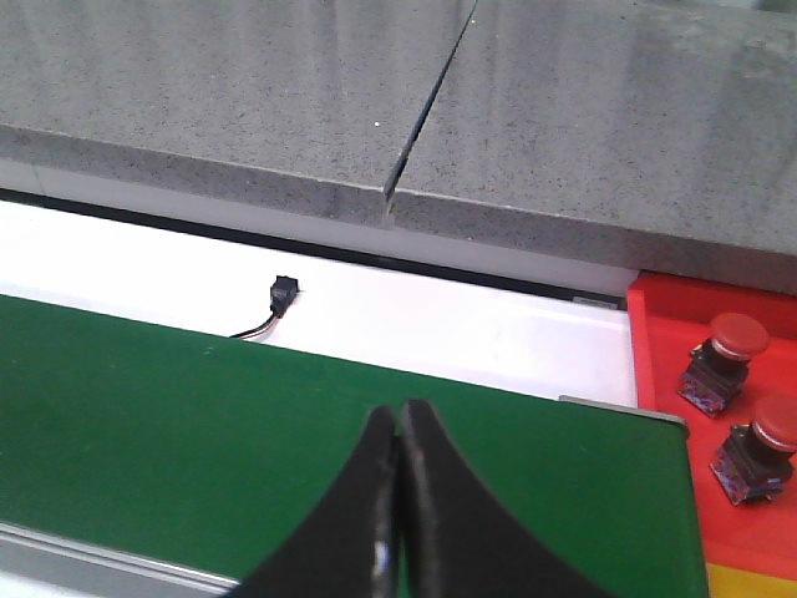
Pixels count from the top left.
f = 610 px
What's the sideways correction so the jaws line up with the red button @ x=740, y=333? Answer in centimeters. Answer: right: 23 centimeters
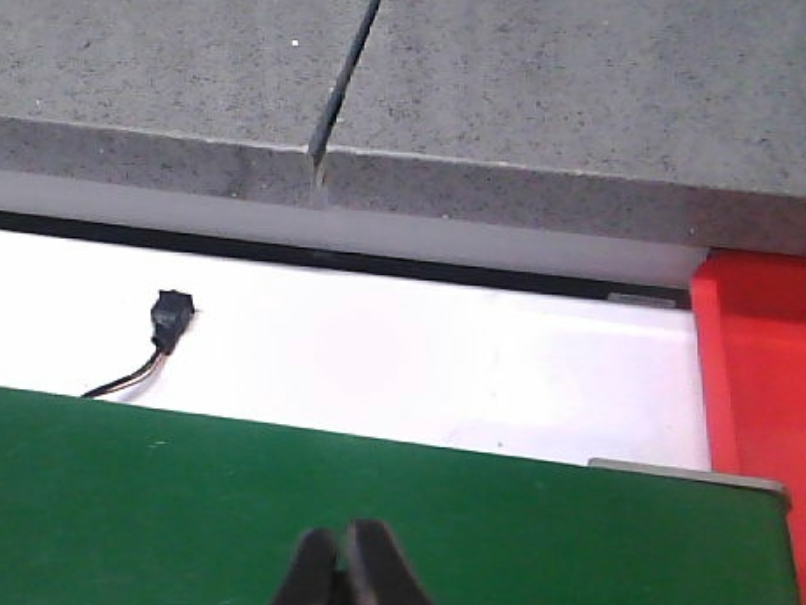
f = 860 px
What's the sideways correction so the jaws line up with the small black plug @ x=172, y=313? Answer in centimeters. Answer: left: 10 centimeters
